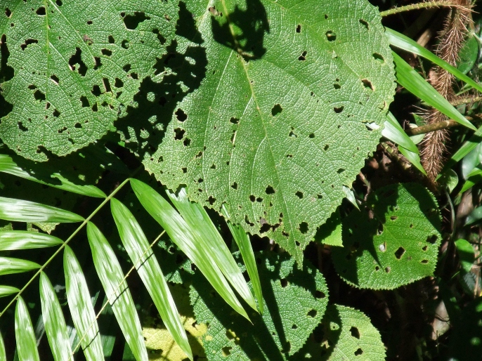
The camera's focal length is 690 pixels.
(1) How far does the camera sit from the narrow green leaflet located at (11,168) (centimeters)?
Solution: 49.4 centimeters
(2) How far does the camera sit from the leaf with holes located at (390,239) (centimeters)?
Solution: 56.1 centimeters
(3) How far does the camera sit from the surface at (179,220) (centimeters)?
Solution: 49.4 centimeters
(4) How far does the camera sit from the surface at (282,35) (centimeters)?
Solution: 47.4 centimeters
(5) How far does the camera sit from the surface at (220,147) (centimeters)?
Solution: 47.1 centimeters
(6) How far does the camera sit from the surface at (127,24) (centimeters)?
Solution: 44.9 centimeters
